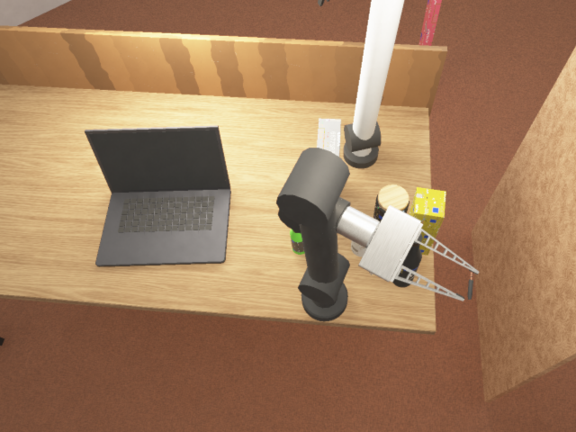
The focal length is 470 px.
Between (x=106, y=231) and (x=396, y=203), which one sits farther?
(x=106, y=231)

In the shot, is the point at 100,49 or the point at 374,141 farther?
the point at 100,49

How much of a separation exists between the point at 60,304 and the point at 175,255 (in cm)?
118.8

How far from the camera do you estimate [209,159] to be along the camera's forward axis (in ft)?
4.35

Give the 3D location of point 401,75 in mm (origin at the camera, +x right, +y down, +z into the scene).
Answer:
(348, -430, 1415)

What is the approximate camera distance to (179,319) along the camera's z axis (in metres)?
2.12

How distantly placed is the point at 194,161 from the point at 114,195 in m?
0.28

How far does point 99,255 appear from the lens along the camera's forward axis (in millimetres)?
1324

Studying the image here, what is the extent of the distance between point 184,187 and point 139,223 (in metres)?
0.16

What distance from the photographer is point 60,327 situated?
2149 mm

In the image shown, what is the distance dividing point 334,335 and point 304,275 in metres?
1.05

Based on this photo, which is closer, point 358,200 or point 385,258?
point 385,258

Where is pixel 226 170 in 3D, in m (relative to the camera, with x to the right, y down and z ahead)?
(-0.174, -0.129, 1.352)

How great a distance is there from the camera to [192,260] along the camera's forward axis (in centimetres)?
129.3

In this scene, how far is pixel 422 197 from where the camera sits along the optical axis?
110.8cm

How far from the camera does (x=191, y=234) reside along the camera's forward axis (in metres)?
1.33

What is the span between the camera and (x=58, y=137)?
1.56 m
